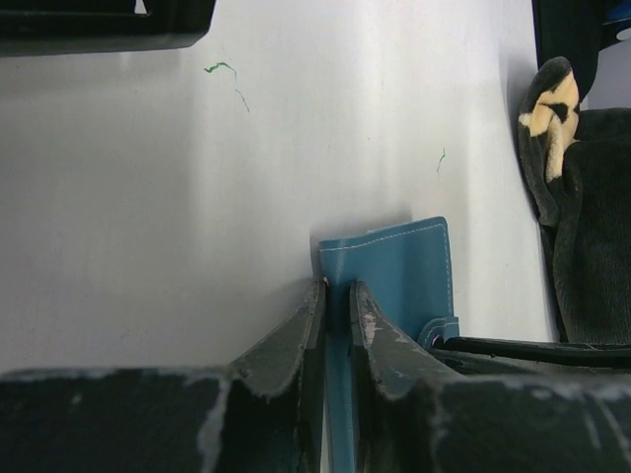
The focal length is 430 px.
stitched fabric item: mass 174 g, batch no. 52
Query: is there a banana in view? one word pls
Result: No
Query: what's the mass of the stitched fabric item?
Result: 174 g
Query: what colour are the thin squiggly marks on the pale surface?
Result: Green
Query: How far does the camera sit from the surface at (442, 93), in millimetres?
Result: About 230 mm from the camera.
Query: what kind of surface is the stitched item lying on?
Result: A plain white tabletop
